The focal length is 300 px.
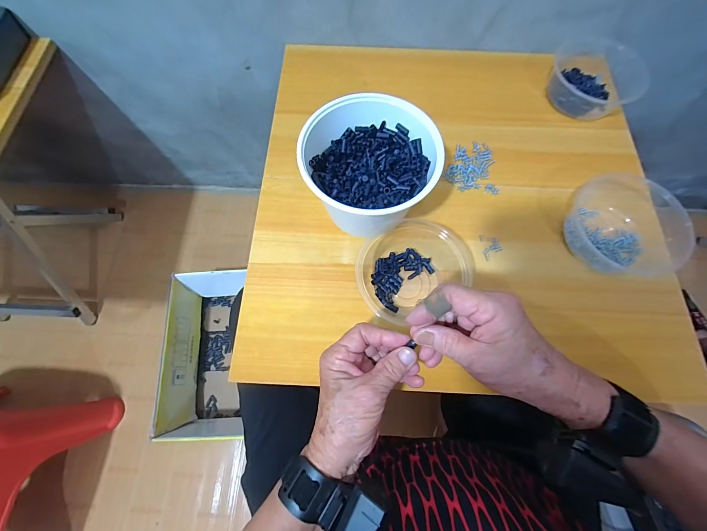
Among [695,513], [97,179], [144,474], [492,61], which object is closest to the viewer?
[695,513]

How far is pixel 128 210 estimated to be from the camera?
3.418ft

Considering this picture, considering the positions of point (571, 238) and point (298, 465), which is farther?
point (571, 238)

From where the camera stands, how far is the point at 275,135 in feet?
1.639

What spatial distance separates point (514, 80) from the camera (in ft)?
1.771

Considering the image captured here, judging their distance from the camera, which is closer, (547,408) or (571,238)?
(547,408)

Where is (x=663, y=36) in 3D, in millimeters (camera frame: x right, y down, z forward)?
(540, -398, 525)

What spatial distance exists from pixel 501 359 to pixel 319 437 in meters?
0.166

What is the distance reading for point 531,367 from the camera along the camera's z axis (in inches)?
9.20

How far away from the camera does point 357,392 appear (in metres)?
0.262

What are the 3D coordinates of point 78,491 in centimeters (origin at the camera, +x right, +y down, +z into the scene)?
(-69.8, 57.4, 76.5)

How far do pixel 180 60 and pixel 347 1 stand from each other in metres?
0.363

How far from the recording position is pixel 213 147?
0.861 meters

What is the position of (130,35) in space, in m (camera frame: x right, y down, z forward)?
(-0.427, -0.440, 0.578)

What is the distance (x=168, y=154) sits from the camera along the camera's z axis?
89.8 cm

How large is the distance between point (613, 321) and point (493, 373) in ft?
0.927

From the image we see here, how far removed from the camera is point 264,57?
23.55 inches

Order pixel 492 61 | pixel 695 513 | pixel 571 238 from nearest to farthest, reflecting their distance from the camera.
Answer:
pixel 695 513, pixel 571 238, pixel 492 61

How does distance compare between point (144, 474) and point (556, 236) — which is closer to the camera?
point (556, 236)

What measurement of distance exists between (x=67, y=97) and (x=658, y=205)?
175.8 cm

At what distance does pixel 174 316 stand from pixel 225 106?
1.738 feet

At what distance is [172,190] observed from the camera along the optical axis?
1087mm

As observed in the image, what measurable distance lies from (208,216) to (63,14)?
56.0 centimetres
